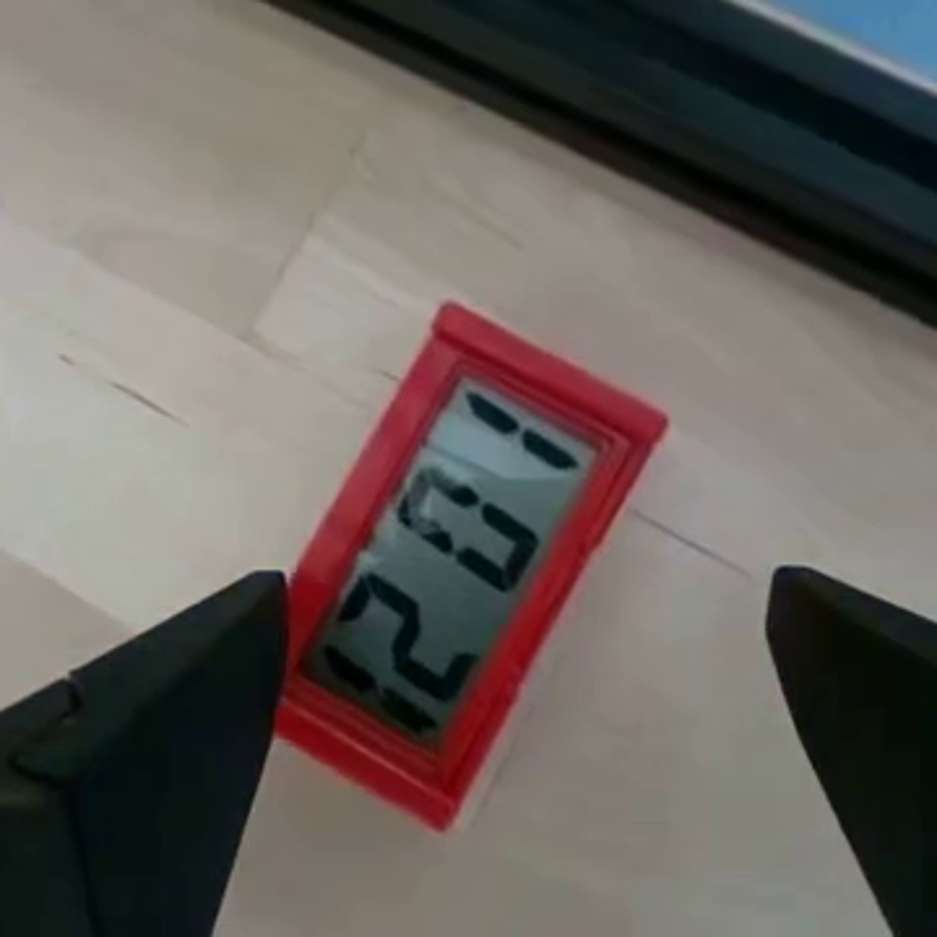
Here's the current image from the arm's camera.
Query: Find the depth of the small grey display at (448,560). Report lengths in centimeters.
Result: The depth is 11.5 cm.
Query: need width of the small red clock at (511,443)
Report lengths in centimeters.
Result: It's about 3.4 cm across.
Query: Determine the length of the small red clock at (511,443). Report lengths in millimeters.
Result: Looks like 62 mm.
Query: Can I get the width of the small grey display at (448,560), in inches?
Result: Close to 0.9 in.
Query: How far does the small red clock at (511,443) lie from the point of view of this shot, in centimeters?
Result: Approximately 11.7 cm.
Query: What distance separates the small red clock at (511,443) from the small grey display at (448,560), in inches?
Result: Just about 0.7 in.
